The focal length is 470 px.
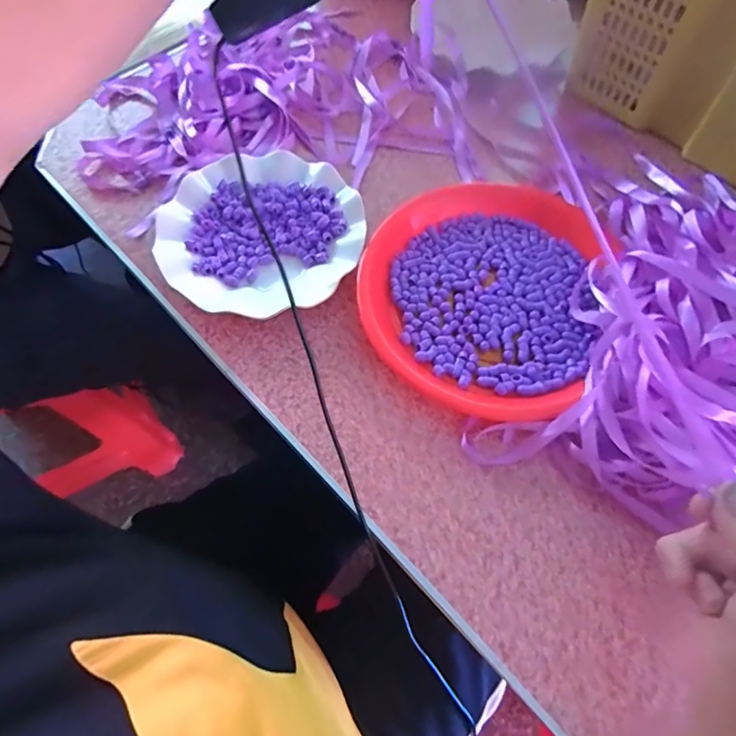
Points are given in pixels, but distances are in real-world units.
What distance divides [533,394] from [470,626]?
0.568 ft

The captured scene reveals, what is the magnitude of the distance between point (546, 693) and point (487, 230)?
0.364 m

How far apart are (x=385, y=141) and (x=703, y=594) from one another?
1.557 feet

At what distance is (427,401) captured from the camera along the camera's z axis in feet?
1.224

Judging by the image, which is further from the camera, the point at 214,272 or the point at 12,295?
the point at 12,295

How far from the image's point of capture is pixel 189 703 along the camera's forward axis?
221mm

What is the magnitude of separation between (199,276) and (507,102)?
0.395 m

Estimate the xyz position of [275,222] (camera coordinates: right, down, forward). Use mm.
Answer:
(-86, -134, 440)

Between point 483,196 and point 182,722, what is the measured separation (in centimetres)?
45.1

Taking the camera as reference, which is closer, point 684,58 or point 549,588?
point 549,588

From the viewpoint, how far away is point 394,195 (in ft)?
1.578

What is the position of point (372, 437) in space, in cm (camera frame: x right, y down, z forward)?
(0.3, 5.3, 36.1)

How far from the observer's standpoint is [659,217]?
16.67 inches

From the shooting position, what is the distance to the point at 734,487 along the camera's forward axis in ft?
0.821

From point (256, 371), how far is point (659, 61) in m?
0.478

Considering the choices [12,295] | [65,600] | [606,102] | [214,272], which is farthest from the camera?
[12,295]

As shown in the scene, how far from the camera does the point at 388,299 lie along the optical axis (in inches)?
15.92

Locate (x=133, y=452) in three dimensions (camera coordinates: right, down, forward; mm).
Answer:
(-507, 182, 1000)

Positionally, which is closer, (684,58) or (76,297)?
(684,58)

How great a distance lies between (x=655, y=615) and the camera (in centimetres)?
30.6

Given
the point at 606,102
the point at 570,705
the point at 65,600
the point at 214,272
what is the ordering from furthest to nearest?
1. the point at 606,102
2. the point at 214,272
3. the point at 570,705
4. the point at 65,600

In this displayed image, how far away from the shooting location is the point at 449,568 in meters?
0.318

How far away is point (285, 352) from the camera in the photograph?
0.393 m
